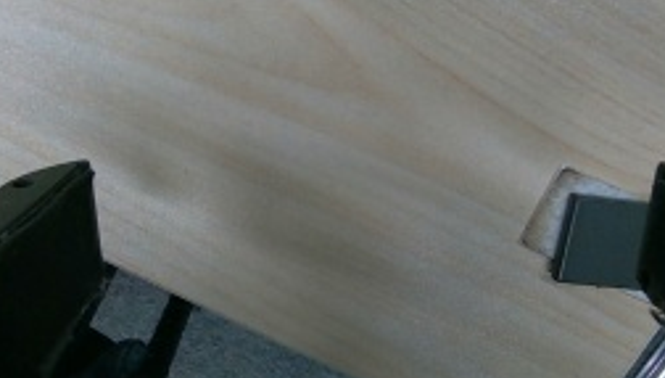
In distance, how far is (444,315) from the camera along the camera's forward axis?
0.445 feet

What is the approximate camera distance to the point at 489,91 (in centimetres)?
12.1

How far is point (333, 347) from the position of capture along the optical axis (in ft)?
0.449

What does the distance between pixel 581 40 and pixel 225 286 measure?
0.307 ft

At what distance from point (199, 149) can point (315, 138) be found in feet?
0.081

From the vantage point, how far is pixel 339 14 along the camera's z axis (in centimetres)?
11.4

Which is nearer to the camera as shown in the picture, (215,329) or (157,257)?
(157,257)

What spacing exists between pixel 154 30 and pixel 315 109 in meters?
0.037

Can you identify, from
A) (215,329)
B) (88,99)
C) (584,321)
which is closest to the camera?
(88,99)

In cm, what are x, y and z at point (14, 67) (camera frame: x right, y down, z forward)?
(-6.5, -2.5, 11.4)

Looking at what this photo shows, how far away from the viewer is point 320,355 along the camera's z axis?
137 mm

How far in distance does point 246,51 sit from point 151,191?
1.45 inches

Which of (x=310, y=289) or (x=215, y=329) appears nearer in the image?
(x=310, y=289)

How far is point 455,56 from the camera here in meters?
0.118

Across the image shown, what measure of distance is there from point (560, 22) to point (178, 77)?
80 millimetres

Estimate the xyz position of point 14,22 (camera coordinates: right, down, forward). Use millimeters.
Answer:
(-64, -34, 111)

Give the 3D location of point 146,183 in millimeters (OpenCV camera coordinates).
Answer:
(-40, -1, 123)

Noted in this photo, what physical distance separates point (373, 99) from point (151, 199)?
53 millimetres

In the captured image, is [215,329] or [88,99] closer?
[88,99]

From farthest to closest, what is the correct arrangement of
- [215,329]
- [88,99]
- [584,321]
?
1. [215,329]
2. [584,321]
3. [88,99]

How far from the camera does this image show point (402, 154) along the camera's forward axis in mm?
124

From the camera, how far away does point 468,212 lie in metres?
0.128

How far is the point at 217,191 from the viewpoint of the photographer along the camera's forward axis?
4.89 inches
